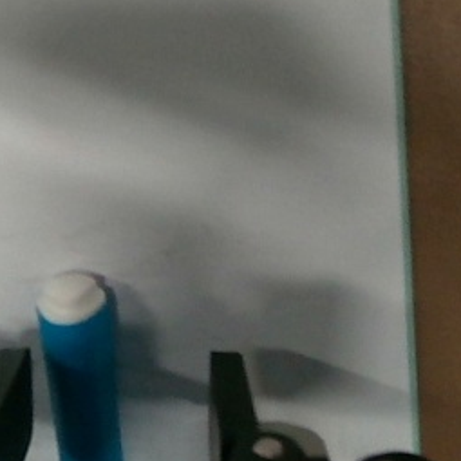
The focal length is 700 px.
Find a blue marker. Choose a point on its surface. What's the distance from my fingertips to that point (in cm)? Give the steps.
Where the fingertips would meet: pixel (124, 393), depth ~ 16.4 cm
Blue marker: pixel (76, 308), depth ~ 15.1 cm
Ahead = object depth - fingertip depth = 15.1 - 16.4 = -1.3 cm
Right of the fingertips ~ -0.9 cm
Down from the fingertips ~ -2.3 cm
Total distance = sqrt(ahead**2 + right**2 + down**2) = sqrt((-1.3)**2 + (-0.9)**2 + (-2.3)**2) = 2.8 cm
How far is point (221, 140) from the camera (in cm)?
15.3
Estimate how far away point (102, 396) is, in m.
0.156
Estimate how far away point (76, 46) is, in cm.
14.8
